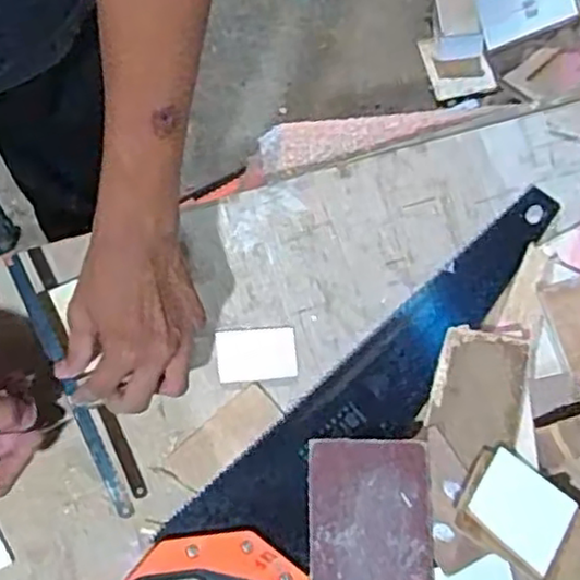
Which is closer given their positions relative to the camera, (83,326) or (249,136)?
(83,326)

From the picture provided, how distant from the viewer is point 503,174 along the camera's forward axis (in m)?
0.709

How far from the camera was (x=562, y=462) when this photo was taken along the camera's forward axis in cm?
61.3

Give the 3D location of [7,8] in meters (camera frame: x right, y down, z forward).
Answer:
(-0.166, -0.164, 0.451)

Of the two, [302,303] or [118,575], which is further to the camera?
[302,303]

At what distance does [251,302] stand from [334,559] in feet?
0.724

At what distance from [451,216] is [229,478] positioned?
0.303 meters

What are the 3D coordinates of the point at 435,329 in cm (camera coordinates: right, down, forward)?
(12.1, 3.4, 64.4)

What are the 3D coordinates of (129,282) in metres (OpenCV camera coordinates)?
(-0.108, -0.004, 0.504)

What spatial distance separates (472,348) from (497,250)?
0.103 metres

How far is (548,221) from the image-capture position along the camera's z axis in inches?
27.18

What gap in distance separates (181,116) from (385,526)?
1.082ft

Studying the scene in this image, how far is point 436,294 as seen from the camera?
2.155 feet

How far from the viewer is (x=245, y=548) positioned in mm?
567

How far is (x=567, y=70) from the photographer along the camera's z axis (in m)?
1.561

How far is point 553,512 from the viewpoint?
0.574 metres

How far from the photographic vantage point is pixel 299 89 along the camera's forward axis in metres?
1.490

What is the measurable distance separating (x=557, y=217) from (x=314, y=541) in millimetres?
355

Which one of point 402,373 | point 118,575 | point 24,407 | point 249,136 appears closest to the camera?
point 24,407

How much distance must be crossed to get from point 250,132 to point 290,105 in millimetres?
96

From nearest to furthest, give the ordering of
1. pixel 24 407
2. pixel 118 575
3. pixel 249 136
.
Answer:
pixel 24 407
pixel 118 575
pixel 249 136

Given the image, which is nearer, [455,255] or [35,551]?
[35,551]

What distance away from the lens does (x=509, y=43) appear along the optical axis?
1.509 metres
